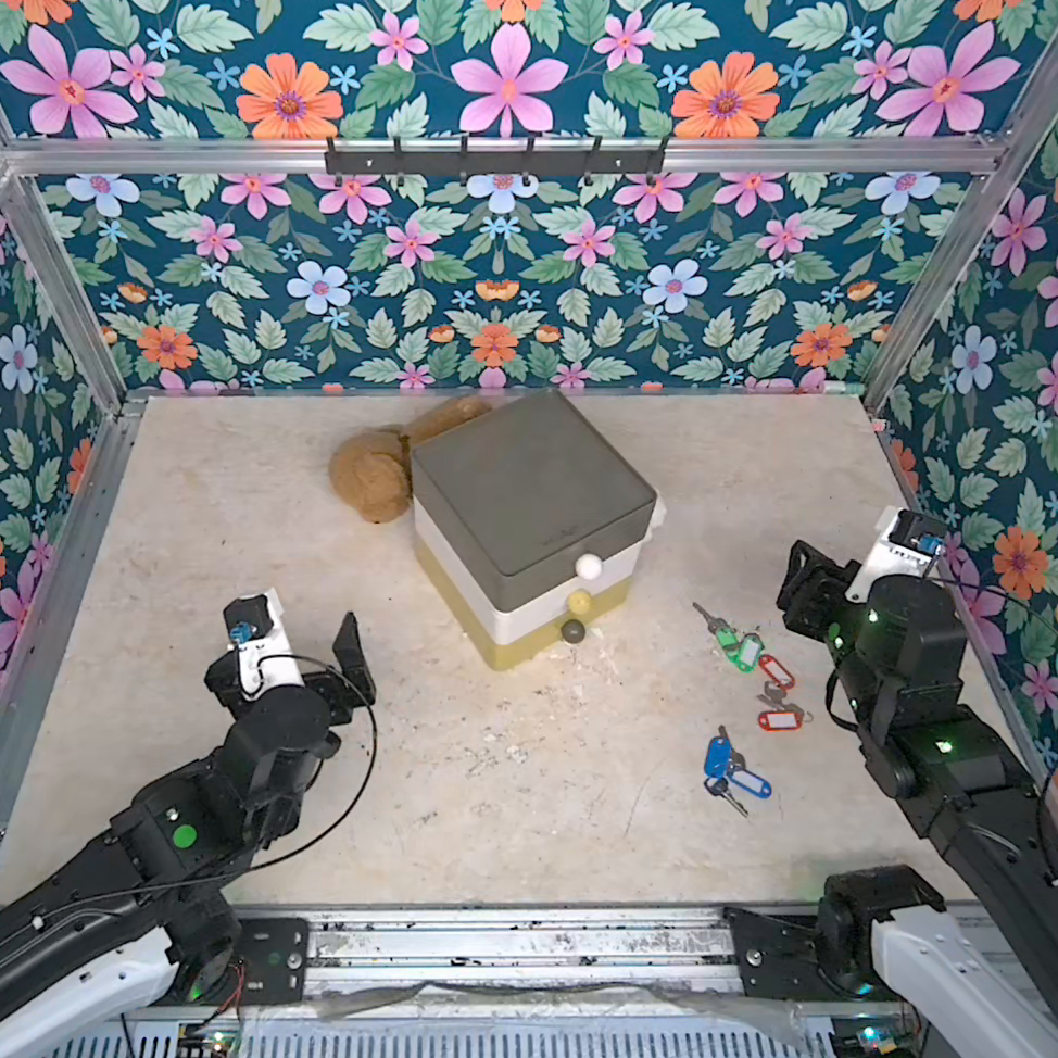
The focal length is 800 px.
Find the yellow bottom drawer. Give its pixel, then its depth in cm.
(511, 656), 93.4 cm
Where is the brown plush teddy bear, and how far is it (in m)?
(372, 466), 0.993 m
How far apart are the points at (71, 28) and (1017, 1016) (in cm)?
119.5
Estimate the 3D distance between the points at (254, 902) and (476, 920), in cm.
22.3
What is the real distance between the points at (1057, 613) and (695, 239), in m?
0.619
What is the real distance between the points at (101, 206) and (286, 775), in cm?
78.8
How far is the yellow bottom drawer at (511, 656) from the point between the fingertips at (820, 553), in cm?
35.7
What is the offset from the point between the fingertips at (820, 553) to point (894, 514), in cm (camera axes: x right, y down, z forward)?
1.2, -4.6, -11.1
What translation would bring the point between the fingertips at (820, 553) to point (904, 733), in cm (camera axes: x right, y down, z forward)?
-3.8, 10.8, -21.4
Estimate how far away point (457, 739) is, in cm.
89.5
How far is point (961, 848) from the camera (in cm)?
52.8
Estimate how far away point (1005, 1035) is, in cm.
52.7
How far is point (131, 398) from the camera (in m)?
1.254
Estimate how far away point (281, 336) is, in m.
1.190
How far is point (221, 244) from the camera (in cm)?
106.9
